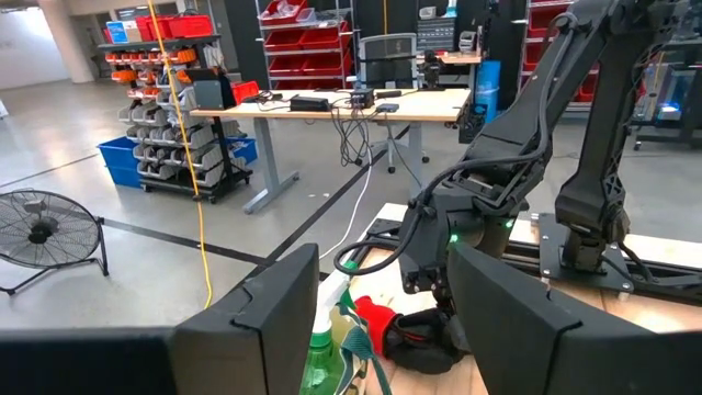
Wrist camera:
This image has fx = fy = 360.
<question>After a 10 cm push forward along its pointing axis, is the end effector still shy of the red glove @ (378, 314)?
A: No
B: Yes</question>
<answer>B</answer>
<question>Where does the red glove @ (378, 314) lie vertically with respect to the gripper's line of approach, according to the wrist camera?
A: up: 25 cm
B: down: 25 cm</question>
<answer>B</answer>
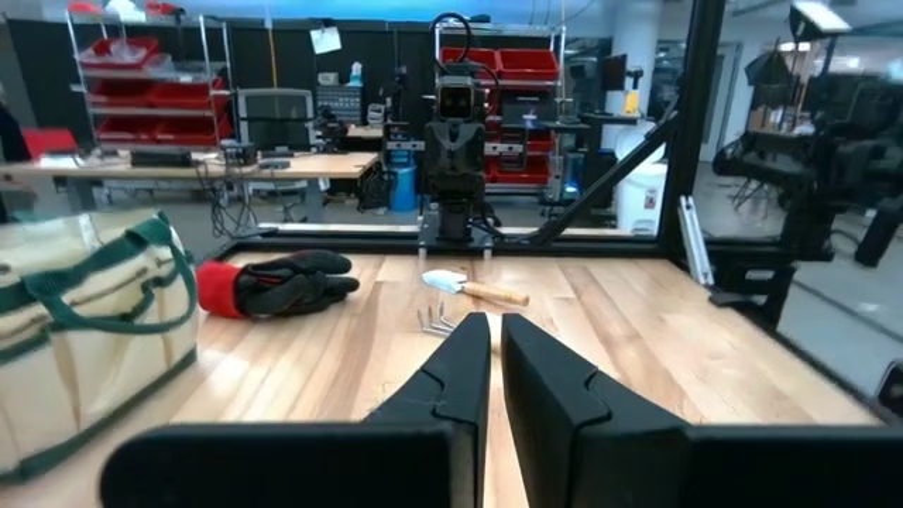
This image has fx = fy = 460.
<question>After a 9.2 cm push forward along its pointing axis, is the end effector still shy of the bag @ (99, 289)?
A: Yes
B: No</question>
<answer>A</answer>
